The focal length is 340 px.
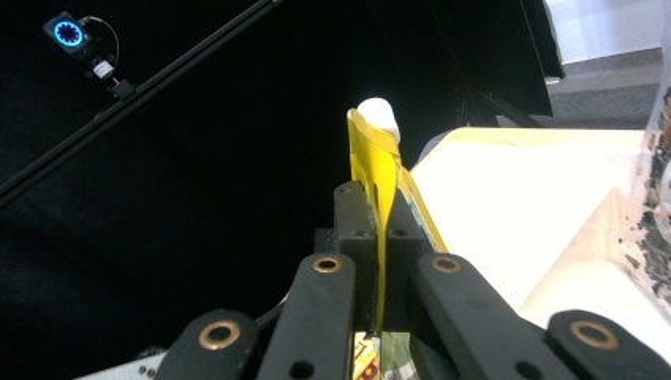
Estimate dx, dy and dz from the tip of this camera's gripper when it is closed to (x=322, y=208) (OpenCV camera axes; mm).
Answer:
(-55, 59, 1215)

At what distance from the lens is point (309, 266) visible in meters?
0.072

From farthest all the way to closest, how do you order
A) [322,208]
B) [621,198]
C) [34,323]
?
[322,208]
[34,323]
[621,198]

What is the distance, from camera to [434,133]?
1496mm

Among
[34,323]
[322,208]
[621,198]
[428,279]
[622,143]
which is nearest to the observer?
[428,279]

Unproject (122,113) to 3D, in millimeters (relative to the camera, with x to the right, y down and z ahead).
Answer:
(-563, -207, 908)

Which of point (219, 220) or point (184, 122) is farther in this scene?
point (219, 220)

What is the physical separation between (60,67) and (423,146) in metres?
1.250

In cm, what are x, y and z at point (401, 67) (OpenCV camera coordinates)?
(26.2, -48.1, 133.5)

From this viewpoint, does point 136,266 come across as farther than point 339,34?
No

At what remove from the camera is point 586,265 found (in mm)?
268

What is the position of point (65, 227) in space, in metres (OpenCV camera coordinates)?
(-0.731, 0.099, 0.928)

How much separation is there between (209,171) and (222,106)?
21.1 centimetres

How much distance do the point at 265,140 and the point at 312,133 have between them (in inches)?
6.96

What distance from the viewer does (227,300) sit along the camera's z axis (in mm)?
1207

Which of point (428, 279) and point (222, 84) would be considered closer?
point (428, 279)

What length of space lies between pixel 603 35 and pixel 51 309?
2150 millimetres

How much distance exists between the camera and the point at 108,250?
3.257 ft

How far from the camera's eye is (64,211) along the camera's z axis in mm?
921

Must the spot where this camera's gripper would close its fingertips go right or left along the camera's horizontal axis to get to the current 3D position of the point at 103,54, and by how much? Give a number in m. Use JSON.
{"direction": "left", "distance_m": 0.607}

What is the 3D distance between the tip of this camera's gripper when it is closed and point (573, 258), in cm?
22.9

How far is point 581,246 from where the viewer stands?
0.258 m

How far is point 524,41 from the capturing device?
1.141 metres

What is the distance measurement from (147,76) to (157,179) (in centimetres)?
29.6

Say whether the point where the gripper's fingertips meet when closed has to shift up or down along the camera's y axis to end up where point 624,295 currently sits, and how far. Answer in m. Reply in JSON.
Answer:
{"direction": "down", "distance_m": 0.071}

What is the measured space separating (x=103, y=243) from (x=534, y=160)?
3.564 feet

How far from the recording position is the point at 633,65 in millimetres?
1342
